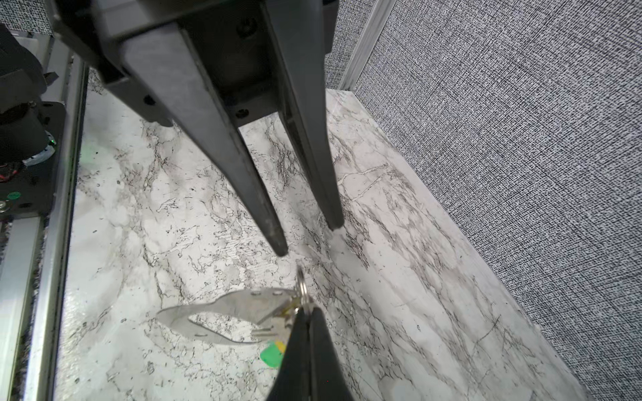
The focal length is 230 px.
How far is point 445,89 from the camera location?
1.940ft

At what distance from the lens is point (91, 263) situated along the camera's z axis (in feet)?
0.861

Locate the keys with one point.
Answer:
(273, 331)

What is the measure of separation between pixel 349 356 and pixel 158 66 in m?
0.350

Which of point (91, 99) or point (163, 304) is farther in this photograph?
point (91, 99)

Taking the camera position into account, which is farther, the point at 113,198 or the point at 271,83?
the point at 113,198

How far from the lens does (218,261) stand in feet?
1.029

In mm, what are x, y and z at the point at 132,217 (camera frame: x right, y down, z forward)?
(-244, 32, 308)

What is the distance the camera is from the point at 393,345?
1.088 feet

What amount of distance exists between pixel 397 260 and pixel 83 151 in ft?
1.786

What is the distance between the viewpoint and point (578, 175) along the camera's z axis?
1.374 feet

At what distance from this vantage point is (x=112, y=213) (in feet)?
0.988

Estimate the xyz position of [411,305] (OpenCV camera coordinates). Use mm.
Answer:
(170, 181, 381)

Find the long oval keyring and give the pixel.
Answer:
[236,301]

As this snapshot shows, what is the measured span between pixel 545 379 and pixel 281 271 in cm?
49.2

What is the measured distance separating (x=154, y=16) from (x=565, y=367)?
0.723 m

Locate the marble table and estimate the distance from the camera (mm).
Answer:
[139, 208], 317 mm

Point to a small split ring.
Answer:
(301, 282)

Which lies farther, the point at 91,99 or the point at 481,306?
the point at 481,306

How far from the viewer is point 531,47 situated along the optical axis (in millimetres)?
448

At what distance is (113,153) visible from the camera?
352mm
